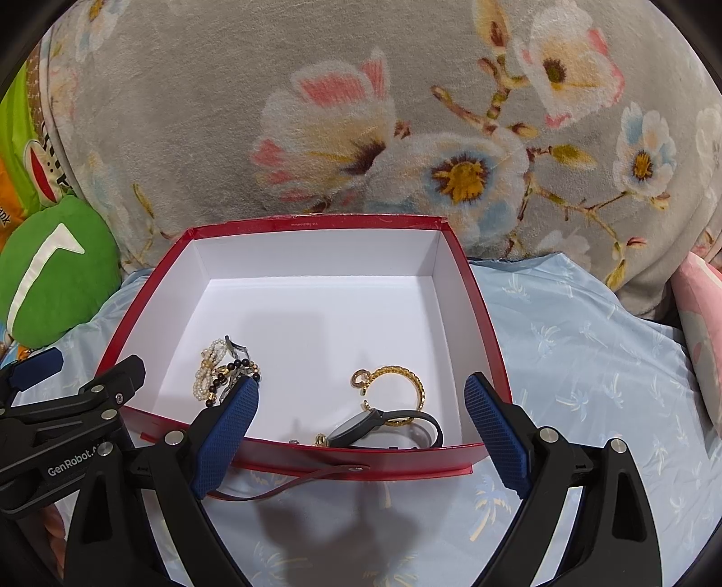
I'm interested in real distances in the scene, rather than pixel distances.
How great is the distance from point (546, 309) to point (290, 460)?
0.35 m

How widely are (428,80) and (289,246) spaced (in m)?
0.25

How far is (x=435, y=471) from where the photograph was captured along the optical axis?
0.626 feet

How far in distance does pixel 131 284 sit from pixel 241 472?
448mm

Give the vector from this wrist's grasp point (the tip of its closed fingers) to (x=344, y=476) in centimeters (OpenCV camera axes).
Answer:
(-1.6, 10.3, 6.7)

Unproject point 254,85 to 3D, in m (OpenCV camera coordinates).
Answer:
(-0.119, -0.240, 0.221)

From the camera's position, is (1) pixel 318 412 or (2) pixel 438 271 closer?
(1) pixel 318 412

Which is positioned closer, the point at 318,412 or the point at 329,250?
the point at 318,412

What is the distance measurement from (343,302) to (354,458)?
0.21 meters

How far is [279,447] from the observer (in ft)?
0.46

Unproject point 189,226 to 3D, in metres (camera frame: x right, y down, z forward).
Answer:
(-0.276, -0.123, 0.373)

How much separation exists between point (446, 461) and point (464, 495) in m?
0.07

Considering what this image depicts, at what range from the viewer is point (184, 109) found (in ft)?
0.76

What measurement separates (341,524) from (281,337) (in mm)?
200

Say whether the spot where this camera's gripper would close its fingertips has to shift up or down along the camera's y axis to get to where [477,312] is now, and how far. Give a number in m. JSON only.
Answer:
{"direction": "up", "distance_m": 0.029}

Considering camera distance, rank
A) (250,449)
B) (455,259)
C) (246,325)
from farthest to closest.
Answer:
(246,325), (455,259), (250,449)

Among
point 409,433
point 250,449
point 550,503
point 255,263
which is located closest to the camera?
point 550,503

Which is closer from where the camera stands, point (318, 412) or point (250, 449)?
point (250, 449)

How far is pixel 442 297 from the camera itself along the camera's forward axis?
1.024 ft

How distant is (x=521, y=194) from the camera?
0.31 m

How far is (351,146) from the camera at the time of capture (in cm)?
28.6

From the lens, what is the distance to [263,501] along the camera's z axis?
0.580ft

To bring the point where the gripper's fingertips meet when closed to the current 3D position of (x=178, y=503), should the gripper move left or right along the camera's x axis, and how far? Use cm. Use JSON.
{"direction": "left", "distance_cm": 4.4}

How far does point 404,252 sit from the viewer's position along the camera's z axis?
332 mm

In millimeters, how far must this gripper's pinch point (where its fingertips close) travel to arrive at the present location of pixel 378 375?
141

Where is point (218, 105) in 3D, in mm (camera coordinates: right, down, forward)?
(-171, -233, 237)

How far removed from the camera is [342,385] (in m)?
0.26
